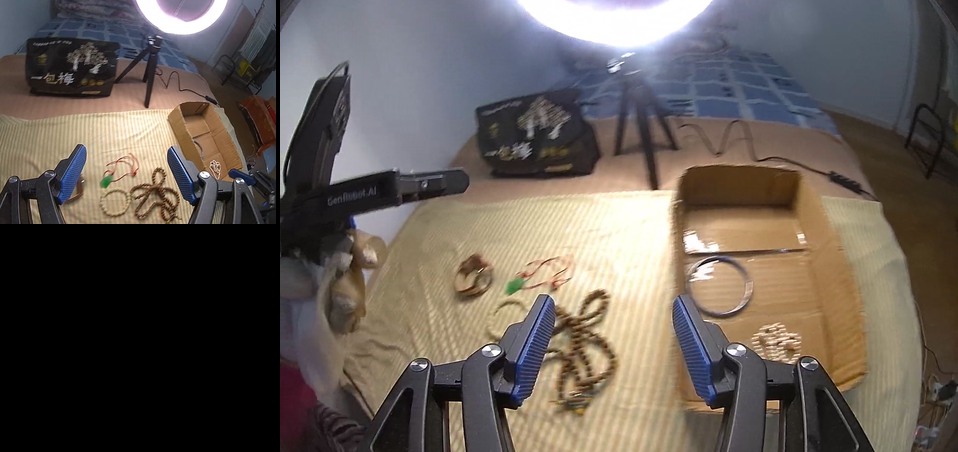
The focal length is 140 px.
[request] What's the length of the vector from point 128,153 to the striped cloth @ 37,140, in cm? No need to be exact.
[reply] 21 cm
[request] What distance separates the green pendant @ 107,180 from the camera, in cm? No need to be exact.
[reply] 24 cm
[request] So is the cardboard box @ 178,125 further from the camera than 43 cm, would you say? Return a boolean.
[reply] false
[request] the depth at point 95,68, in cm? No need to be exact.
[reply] 31 cm
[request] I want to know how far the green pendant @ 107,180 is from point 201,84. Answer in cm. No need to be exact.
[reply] 63 cm
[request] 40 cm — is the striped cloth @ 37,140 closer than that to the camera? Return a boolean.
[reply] true
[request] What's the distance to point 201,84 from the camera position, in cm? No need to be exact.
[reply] 64 cm
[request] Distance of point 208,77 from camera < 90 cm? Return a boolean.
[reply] false
